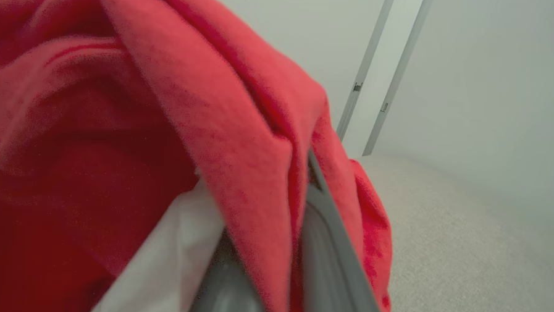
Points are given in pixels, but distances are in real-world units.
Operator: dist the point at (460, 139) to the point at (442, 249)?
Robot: 375 mm.
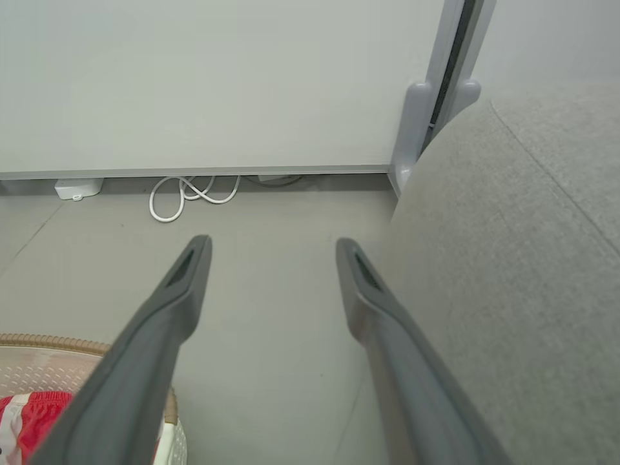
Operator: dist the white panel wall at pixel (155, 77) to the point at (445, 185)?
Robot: 491 mm.
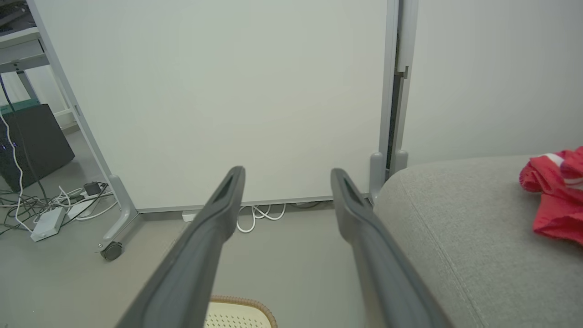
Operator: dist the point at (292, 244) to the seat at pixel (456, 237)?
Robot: 539 mm.
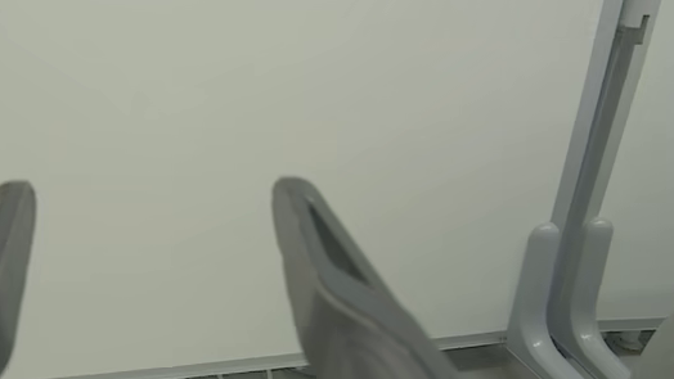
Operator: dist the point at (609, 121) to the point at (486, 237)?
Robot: 200 mm.
